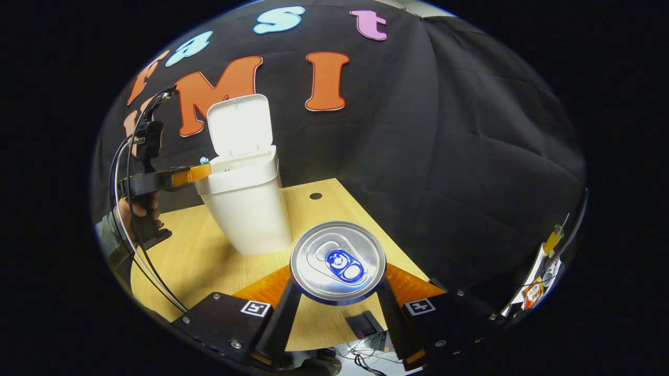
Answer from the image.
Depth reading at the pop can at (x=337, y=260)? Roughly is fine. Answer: 10 cm
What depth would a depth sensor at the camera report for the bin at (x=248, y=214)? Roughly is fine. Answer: 34 cm
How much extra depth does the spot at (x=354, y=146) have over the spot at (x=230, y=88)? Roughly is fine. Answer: 37 cm
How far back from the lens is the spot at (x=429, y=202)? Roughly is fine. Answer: 61 cm
